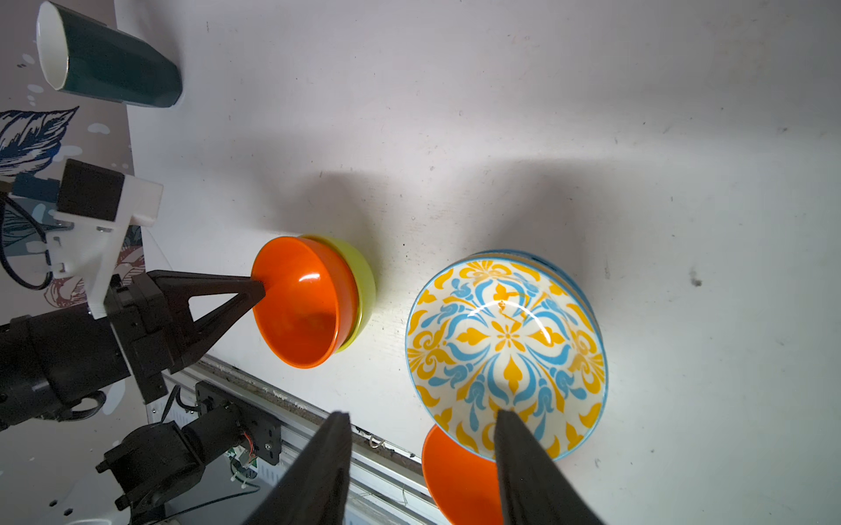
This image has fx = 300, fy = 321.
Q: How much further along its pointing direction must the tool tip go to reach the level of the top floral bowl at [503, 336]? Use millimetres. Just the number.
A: 110
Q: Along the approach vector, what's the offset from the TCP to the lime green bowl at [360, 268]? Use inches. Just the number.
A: 7.2
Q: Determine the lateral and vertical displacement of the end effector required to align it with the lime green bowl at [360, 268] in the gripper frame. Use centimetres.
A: 5.9 to the left, 4.4 down
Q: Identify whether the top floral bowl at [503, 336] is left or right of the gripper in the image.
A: right
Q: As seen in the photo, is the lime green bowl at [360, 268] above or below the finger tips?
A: above
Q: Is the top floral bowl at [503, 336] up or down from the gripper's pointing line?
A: down
